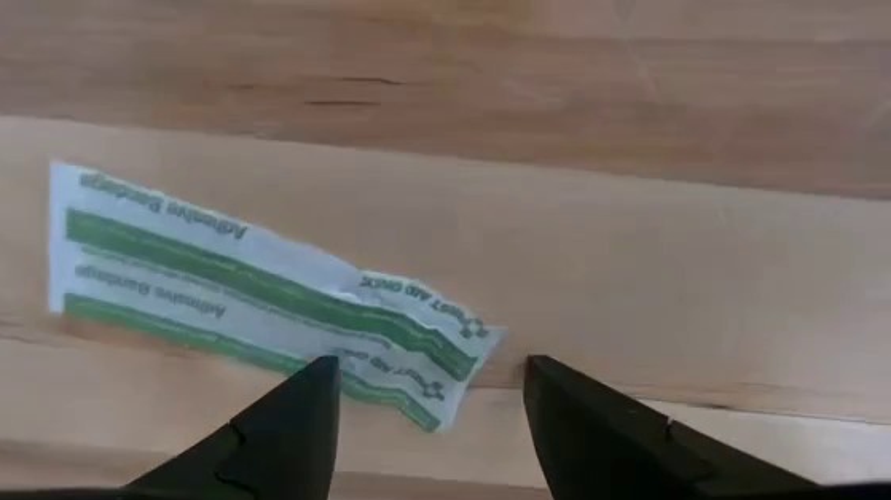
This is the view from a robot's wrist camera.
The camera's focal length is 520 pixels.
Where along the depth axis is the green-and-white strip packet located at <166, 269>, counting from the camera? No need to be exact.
Close to 10 cm.
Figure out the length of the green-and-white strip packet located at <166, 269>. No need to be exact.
I'd say 9 cm.
